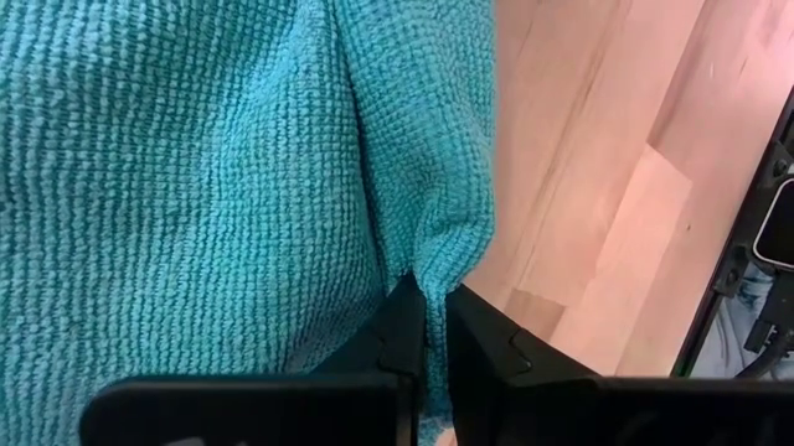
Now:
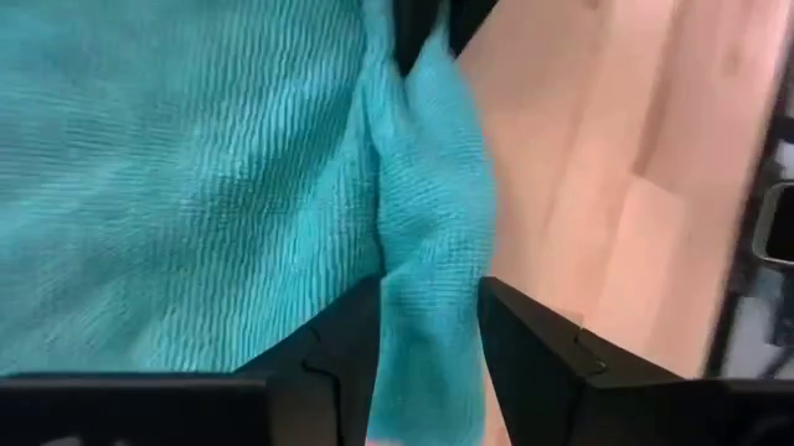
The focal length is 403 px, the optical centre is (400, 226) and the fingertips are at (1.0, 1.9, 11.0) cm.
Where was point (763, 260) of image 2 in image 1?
[757, 259]
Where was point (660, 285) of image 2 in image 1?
[651, 279]
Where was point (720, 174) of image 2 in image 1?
[731, 159]
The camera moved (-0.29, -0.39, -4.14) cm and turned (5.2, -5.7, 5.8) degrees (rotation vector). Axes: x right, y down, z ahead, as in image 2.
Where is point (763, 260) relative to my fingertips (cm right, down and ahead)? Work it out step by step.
Same point in image 1: (757, 259)
Lens distortion: small
Without the rotation = (757, 259) rotated by (-5.2, 5.7, -5.8) degrees = (843, 259)
Parallax in x = 843 - 763 = 80 px
Pixels from centre = 843 - 400 = 443 px
Depth = (focal length * move right - pixels from centre * move ahead) / parallax = (403 * (-0.29) - 443 * (-4.14)) / 80 = (-116.87 - (-1834.02)) / 80 = 1717.15 / 80 = 21.5 cm
Right of the camera: about 19.7 cm
Down from the camera: about 1.8 cm
From the fingertips = (right, down, depth) - fingertips = (19.7, 1.8, 21.5) - (1.0, 1.9, 11.0) = (18.7, -0.1, 10.5) cm
Is that point where the fingertips would close? no
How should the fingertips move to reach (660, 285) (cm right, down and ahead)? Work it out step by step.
Same point in image 1: (651, 279)
Lens distortion: small
Without the rotation = (651, 279) rotated by (-5.2, 5.7, -5.8) degrees = (721, 292)
Parallax in x = 721 - 660 = 61 px
Pixels from centre = 721 - 400 = 321 px
Depth = (focal length * move right - pixels from centre * move ahead) / parallax = (403 * (-0.29) - 321 * (-4.14)) / 61 = (-116.87 - (-1328.94)) / 61 = 1212.07 / 61 = 19.9 cm
Right of the camera = (x - centre x) * depth / focal length = (660 - 400) * 19.9 / 403 = 12.8 cm
Down from the camera = (y - centre y) * depth / focal length = (285 - 226) * 19.9 / 403 = 2.9 cm
From the fingertips = (right, down, depth) - fingertips = (12.8, 2.9, 19.9) - (1.0, 1.9, 11.0) = (11.8, 1.0, 8.9) cm
Is that point where the fingertips would close? no
